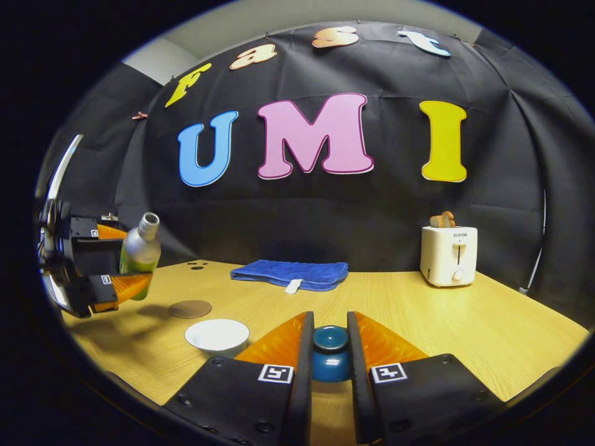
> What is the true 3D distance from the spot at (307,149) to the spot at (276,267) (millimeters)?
It comes to 487 mm.
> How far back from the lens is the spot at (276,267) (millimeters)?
Estimated at 715 mm.
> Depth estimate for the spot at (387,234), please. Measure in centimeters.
It's 59.6 cm away.
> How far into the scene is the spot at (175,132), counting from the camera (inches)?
Approximately 33.8 in.
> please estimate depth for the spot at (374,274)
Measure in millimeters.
About 617 mm from the camera.
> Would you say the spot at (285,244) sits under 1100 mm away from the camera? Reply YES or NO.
YES
